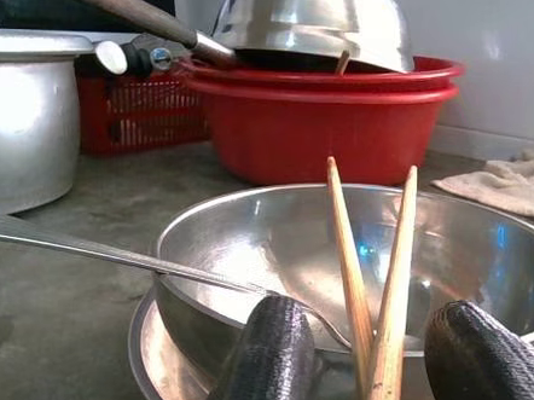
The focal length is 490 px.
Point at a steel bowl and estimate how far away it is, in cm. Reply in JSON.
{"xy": [271, 32], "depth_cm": 41.4}
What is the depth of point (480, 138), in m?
0.591
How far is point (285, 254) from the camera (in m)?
0.231
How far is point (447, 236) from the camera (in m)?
0.216
